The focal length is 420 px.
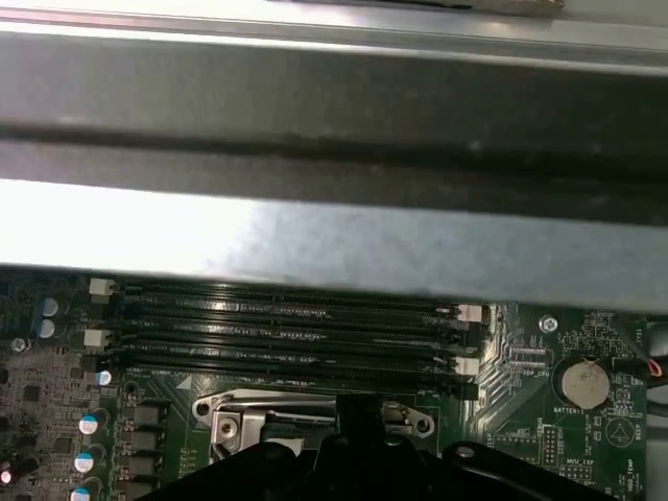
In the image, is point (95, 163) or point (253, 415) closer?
point (95, 163)

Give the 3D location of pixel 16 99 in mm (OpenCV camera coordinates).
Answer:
(-24, -12, 32)

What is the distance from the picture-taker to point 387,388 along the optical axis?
0.176 meters

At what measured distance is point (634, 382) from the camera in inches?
6.98

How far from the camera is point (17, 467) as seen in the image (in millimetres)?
167

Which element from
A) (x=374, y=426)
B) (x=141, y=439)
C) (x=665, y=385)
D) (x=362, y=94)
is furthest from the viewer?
(x=665, y=385)

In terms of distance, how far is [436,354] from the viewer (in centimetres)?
17.4

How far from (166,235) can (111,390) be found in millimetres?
177

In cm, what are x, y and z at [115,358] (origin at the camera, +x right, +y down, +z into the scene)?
(-8.9, 4.2, 16.8)

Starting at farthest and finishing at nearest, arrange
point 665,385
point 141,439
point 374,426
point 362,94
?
point 665,385 > point 141,439 > point 374,426 > point 362,94

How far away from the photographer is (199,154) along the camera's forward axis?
3.3cm

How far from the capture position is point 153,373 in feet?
0.583

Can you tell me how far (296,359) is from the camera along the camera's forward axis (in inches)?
6.97

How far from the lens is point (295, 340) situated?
0.178m

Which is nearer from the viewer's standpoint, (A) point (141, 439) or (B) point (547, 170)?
(B) point (547, 170)

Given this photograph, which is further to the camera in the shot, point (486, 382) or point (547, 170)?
point (486, 382)

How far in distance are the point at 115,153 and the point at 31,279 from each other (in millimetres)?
189

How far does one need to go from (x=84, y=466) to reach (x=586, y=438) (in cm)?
21.0

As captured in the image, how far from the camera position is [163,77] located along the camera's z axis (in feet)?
0.104

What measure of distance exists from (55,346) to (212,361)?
0.070 m

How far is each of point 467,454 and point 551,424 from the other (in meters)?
0.091

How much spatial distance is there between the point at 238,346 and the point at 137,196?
15.3 cm

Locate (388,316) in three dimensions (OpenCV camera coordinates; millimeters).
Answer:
(25, 26, 178)
